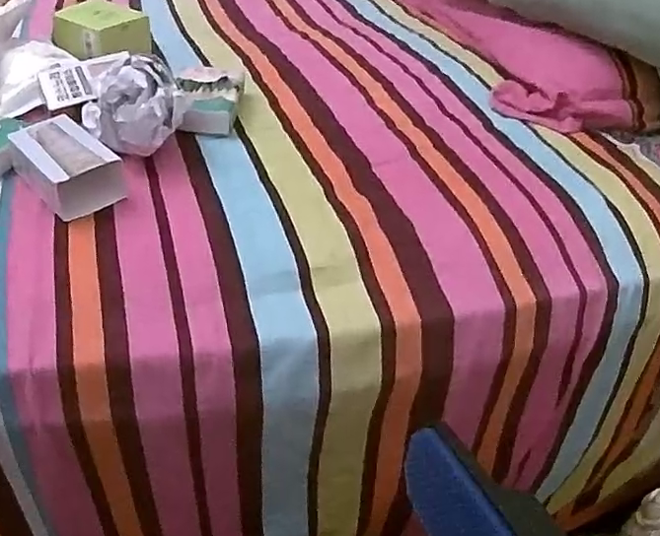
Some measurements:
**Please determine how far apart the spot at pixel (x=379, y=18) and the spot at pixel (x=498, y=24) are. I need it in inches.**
Straight line: 6.2 in.

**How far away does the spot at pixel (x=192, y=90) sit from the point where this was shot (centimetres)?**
Its depth is about 44.8 cm.

